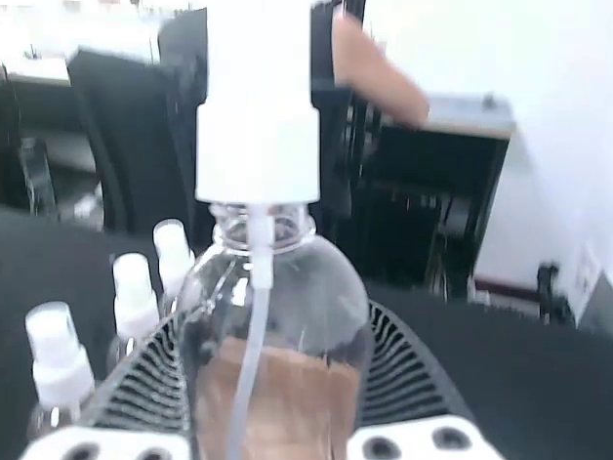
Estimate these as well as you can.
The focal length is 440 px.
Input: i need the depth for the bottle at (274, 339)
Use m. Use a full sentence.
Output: The bottle at (274, 339) appears at a camera distance of 0.097 m.
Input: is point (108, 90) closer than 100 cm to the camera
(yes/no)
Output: Yes.
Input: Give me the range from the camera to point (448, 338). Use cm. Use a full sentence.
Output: Along the camera's viewing axis, point (448, 338) is 39.1 cm out.
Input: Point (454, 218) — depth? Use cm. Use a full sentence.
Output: Measured from the camera, point (454, 218) is 159.0 cm away.
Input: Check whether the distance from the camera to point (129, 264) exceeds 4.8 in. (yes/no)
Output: Yes.
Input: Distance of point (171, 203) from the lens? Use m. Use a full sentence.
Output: Measured from the camera, point (171, 203) is 0.752 m away.
